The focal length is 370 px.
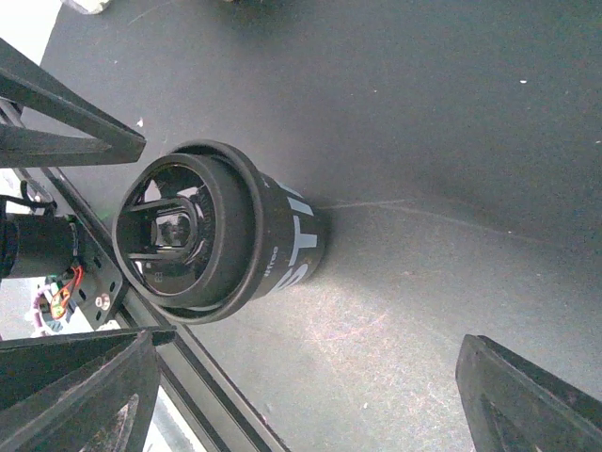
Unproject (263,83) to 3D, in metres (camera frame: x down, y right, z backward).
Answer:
(-0.111, -0.026, -0.283)

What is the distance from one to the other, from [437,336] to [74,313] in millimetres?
357

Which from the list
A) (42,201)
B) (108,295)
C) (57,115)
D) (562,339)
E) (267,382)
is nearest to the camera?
(57,115)

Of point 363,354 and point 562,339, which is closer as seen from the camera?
point 562,339

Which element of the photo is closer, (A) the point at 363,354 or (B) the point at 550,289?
(B) the point at 550,289

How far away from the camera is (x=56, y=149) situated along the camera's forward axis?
0.540 ft

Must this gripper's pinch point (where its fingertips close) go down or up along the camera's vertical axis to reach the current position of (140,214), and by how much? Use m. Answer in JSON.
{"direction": "up", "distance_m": 0.040}

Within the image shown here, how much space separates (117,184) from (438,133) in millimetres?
309

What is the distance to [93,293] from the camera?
35.8cm

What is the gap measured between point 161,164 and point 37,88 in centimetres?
5.5

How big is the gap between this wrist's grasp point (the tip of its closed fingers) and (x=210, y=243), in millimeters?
79

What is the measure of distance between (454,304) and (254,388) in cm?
15.4

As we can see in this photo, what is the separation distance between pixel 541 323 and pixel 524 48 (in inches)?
5.63

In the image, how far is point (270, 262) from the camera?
171 millimetres

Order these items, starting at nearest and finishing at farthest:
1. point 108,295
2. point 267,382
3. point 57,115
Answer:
point 57,115 < point 267,382 < point 108,295

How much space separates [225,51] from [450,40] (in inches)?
7.12

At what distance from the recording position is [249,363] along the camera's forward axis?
271mm

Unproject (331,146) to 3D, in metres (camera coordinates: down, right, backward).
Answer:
(-0.054, 0.023, -0.249)

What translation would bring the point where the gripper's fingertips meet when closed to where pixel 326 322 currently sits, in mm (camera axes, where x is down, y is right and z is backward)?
(29, 17, -146)

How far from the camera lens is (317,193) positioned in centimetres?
25.2

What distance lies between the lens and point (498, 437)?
0.079 meters

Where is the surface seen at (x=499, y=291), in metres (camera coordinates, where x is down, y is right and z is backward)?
(0.034, 0.106, -0.191)

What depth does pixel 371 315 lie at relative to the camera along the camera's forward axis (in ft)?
0.741

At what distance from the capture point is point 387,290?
222 millimetres

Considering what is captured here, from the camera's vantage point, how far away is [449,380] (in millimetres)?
200

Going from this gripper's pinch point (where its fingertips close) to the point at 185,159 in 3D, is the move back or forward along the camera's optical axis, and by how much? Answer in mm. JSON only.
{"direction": "forward", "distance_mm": 70}

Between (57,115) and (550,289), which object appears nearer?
(57,115)
